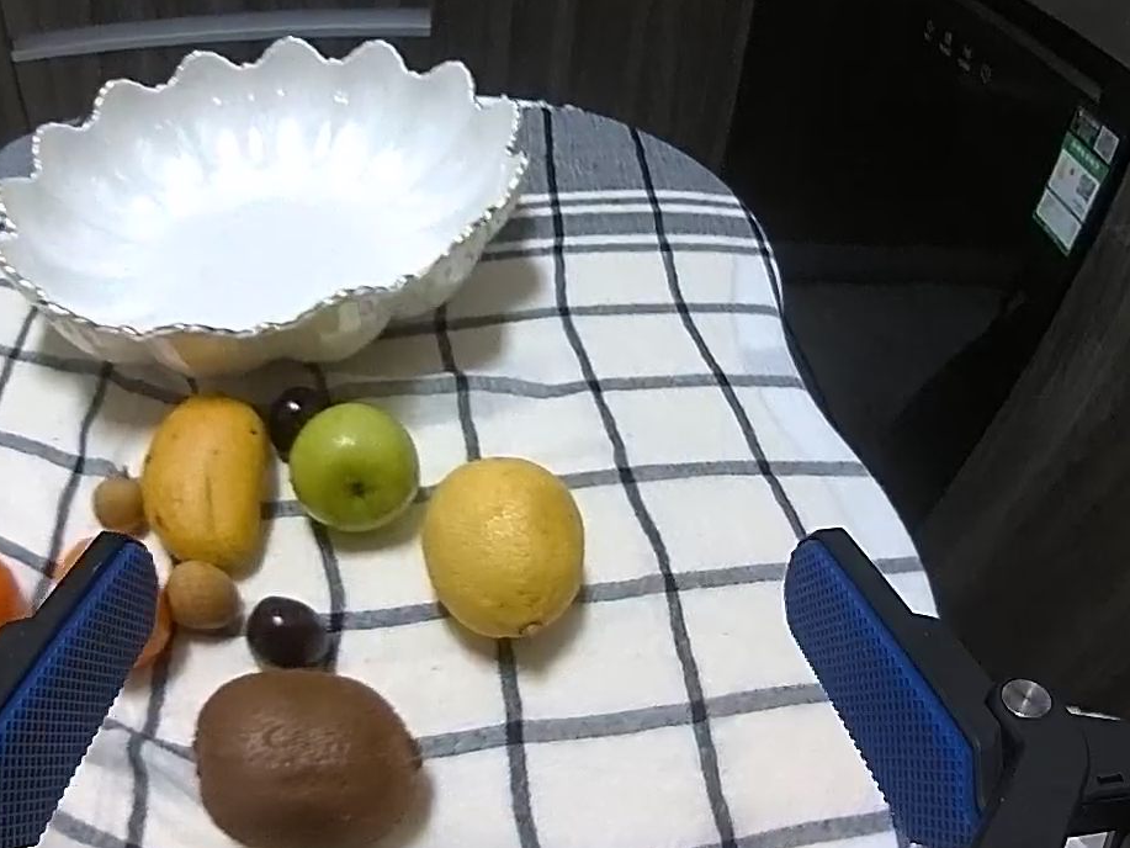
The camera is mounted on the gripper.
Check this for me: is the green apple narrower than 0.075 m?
Yes.
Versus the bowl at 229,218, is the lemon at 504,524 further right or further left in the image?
right
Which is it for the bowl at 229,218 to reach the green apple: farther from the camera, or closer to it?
closer
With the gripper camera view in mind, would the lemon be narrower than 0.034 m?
No.
